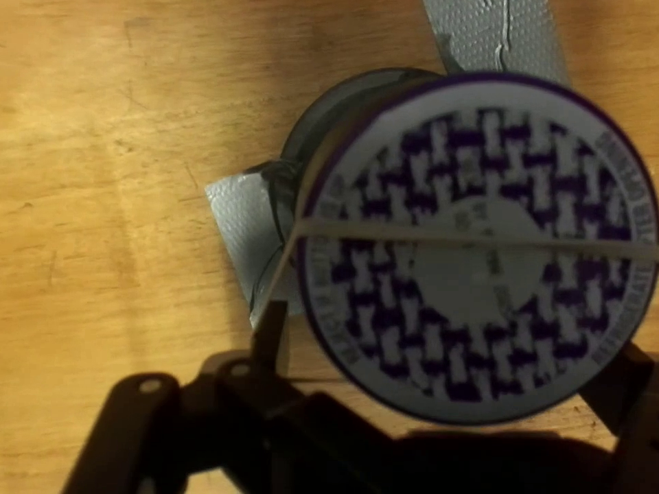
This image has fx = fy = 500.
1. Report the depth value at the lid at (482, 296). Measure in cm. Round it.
Around 10 centimeters
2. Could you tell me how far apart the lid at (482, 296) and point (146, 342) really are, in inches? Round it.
Around 7 inches
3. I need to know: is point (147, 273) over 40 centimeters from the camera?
Nope
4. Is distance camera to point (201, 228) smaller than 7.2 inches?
Nope
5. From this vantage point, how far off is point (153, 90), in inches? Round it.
Around 9 inches
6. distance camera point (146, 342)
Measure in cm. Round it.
Around 24 centimeters
